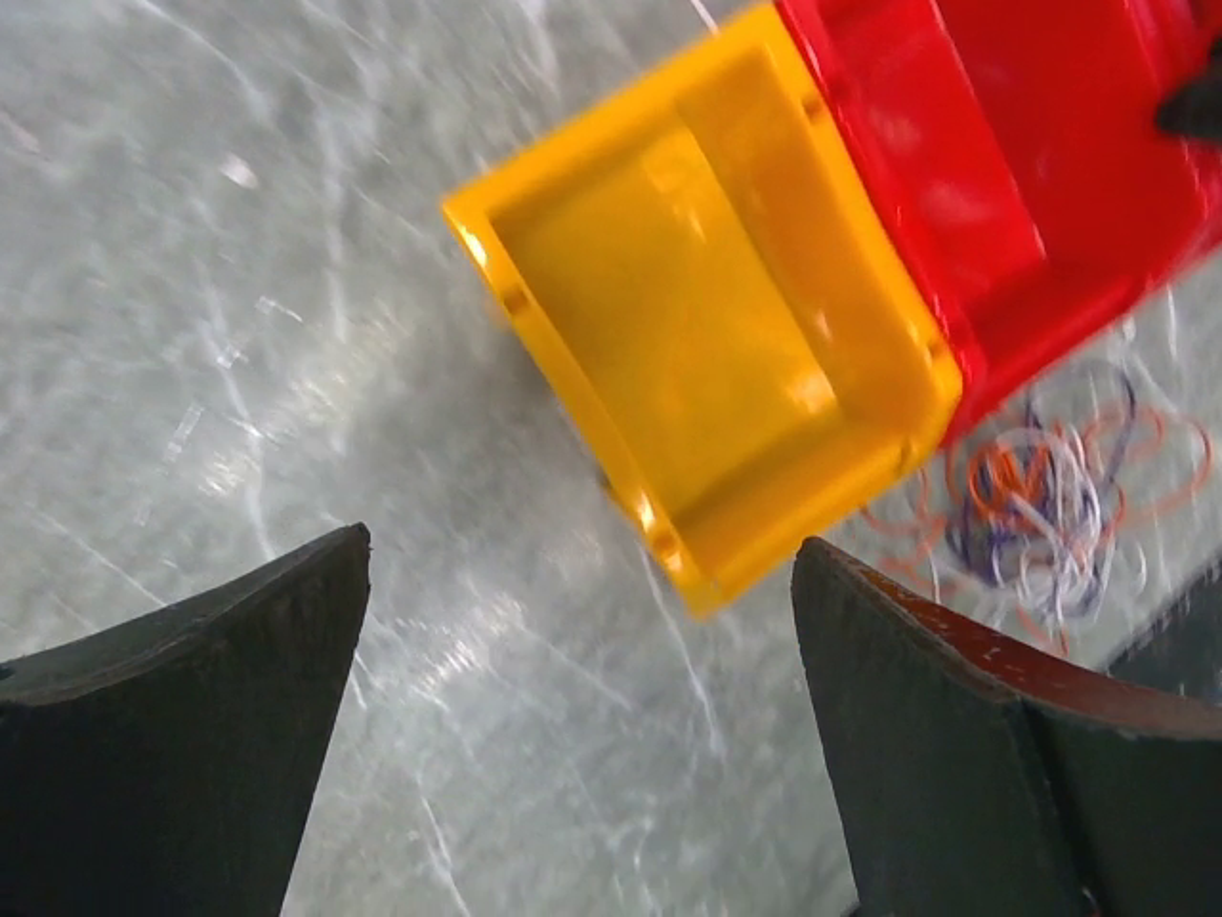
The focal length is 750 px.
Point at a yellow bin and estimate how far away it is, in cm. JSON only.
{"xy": [684, 256], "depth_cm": 30.6}
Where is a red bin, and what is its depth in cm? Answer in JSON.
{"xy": [1033, 199], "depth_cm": 33.3}
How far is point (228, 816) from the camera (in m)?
0.096
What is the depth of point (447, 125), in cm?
28.3
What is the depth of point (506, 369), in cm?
30.1
